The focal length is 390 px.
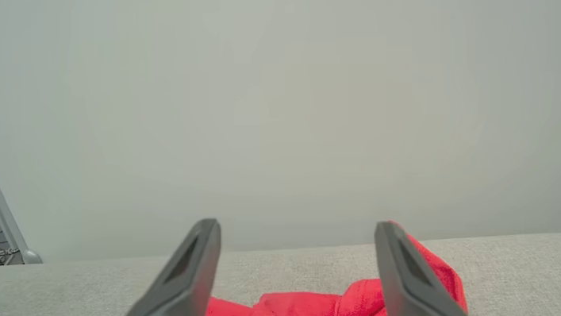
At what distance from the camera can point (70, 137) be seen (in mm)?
728

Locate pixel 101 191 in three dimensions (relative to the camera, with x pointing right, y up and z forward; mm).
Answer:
(-349, -67, 755)

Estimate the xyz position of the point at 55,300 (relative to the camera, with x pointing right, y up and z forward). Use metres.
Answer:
(-0.254, -0.161, 0.424)

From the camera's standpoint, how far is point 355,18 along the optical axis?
21.79 inches

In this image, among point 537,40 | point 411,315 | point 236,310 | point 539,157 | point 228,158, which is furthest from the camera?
point 228,158

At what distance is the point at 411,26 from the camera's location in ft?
1.775

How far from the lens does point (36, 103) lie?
719 millimetres

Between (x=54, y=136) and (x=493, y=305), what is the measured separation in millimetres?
756

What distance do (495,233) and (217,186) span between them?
18.50 inches

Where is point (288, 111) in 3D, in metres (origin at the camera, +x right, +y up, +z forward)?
(0.013, 0.071, 0.618)

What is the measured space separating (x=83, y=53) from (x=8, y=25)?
0.477ft

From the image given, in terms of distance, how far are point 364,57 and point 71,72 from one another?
49.0 centimetres

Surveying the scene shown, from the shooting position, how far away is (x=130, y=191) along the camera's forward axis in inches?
29.10

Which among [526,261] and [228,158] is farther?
[228,158]

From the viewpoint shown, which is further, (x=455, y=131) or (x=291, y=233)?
(x=291, y=233)

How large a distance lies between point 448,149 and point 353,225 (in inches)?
7.70

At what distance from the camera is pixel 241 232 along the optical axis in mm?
715

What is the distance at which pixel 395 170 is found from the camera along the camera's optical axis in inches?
24.11

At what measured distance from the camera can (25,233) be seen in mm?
847

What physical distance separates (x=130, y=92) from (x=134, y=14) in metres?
0.123

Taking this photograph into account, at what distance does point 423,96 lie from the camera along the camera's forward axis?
22.32 inches

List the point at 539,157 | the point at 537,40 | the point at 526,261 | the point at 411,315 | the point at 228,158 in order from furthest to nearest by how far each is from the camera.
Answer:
the point at 228,158, the point at 539,157, the point at 537,40, the point at 526,261, the point at 411,315

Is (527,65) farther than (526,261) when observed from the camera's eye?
Yes
